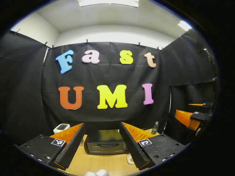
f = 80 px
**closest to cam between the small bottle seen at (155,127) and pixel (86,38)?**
the small bottle seen at (155,127)

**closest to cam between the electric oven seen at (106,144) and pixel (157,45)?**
the electric oven seen at (106,144)

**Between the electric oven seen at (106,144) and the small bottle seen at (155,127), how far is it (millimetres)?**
approx. 459 millimetres

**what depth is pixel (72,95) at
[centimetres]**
approx. 71.0 centimetres

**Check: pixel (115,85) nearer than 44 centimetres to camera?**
nope

